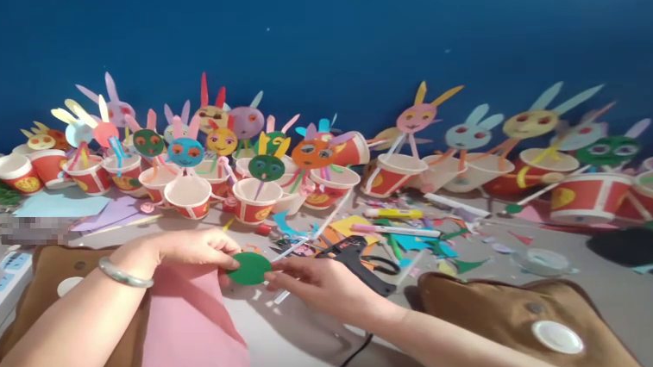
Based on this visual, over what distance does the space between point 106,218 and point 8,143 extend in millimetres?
454

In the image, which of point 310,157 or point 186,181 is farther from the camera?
point 310,157

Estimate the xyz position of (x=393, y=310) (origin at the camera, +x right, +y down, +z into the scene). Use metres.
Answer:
(0.060, 0.150, 0.281)

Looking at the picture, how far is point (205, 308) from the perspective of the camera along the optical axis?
0.983 ft

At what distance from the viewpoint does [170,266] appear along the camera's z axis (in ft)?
1.028

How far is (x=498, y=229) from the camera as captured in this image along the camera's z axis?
619 mm

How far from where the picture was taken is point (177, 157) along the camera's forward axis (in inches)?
14.52

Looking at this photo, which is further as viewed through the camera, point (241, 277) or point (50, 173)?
point (50, 173)

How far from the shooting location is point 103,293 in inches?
7.47

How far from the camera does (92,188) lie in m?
0.402

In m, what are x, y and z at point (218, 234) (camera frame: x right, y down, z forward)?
(-0.112, 0.075, 0.305)

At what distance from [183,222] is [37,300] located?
0.888 feet

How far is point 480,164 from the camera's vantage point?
66.1 centimetres

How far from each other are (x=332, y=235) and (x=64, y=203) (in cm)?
47.9

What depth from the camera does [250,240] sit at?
0.433 metres

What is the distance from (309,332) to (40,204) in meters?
0.512

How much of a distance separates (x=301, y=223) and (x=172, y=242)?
280mm

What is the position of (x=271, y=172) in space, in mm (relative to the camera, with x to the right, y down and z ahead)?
(-71, -24, 422)

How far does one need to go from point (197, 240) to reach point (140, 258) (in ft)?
0.226

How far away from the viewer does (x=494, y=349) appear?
0.903ft
